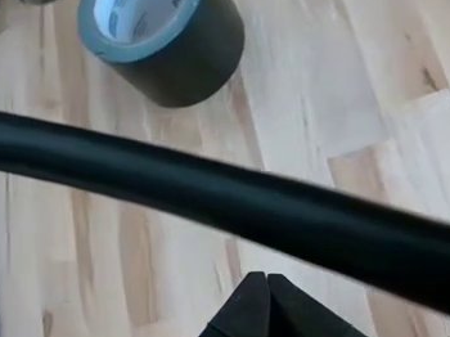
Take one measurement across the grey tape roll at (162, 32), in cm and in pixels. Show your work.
Actual span ≈ 11.8 cm
Edge pixels: (85, 46), (243, 46)
Apparent span = 243 − 85 = 158 px
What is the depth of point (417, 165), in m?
0.265
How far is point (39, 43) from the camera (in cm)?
42.5
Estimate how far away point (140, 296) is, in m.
0.323
